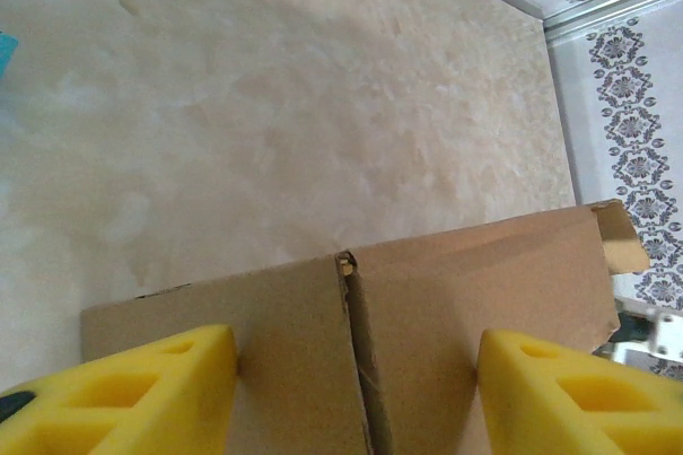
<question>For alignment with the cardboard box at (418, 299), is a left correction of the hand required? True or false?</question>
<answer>false</answer>
